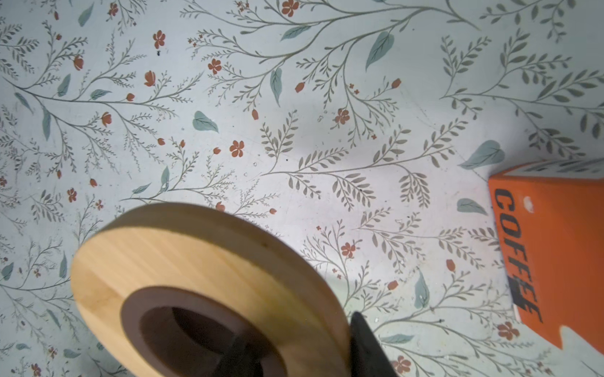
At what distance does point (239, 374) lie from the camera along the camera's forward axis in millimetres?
64

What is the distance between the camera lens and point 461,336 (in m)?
0.206

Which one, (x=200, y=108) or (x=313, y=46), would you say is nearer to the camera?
(x=313, y=46)

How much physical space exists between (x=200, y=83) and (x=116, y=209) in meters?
0.175

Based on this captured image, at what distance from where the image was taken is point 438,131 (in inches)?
7.83

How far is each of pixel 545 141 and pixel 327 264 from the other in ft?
0.639

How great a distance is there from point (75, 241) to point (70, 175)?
78 millimetres

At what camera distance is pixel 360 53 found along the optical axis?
0.211 meters

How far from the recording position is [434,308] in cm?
21.0

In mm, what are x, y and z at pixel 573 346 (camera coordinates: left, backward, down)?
(-208, -185, 113)

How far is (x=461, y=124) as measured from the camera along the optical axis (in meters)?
0.194

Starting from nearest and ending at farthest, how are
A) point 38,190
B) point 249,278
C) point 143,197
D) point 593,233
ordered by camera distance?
point 249,278 → point 593,233 → point 143,197 → point 38,190

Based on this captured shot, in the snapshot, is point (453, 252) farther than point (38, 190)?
No

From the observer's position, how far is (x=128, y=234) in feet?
0.210

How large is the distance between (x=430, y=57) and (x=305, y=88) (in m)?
0.106

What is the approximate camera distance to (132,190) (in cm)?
28.7

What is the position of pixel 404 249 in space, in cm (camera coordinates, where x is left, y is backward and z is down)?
(-9.0, -21.2, 4.9)
